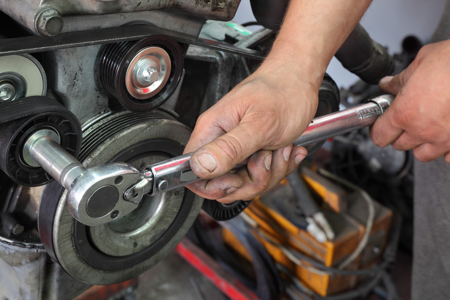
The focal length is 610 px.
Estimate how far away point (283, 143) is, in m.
0.536
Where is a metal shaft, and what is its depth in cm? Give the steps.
Pixel: (310, 136)
Edges: (144, 176), (392, 101)
Apparent size = sqrt((392 - 144)^2 + (176 - 101)^2) = 259 px
Actual size ≈ 23.5 cm
Depth = focal length * actual size / apparent size = 610 * 23.5 / 259 = 55.3 cm
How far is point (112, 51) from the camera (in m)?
0.490
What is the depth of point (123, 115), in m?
0.527
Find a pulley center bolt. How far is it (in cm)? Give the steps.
Pixel: (146, 72)
Edges: (142, 85), (151, 59)
Apparent size = sqrt((151 - 142)^2 + (85 - 59)^2) = 28 px
Actual size ≈ 2.2 cm
Depth = focal length * actual size / apparent size = 610 * 2.2 / 28 = 47.9 cm
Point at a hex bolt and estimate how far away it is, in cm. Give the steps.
Pixel: (48, 22)
Edges: (47, 6), (49, 36)
Apparent size = sqrt((49 - 47)^2 + (36 - 6)^2) = 30 px
Actual size ≈ 2.1 cm
Depth = focal length * actual size / apparent size = 610 * 2.1 / 30 = 42.7 cm
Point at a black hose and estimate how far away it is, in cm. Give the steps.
Pixel: (365, 56)
Edges: (345, 40), (387, 75)
Apparent size = sqrt((387 - 345)^2 + (75 - 40)^2) = 55 px
Actual size ≈ 5.8 cm
Depth = focal length * actual size / apparent size = 610 * 5.8 / 55 = 64.3 cm
